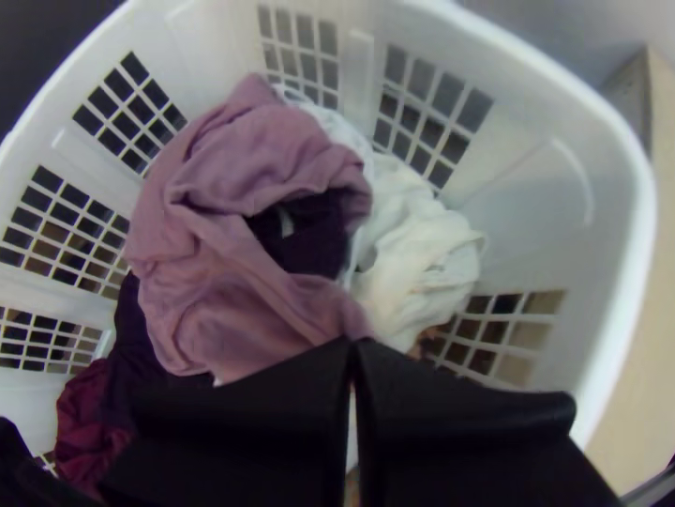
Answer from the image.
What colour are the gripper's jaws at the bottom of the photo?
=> The gripper's jaws are black.
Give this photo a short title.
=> Gripper over a laundry basket
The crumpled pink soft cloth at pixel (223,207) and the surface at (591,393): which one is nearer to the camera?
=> The surface at (591,393).
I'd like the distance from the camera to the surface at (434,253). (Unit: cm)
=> Approx. 22.4 cm.
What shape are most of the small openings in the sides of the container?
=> Most of the small openings are roughly rectangular.
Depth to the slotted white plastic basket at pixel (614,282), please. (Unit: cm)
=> Approx. 10.3 cm.
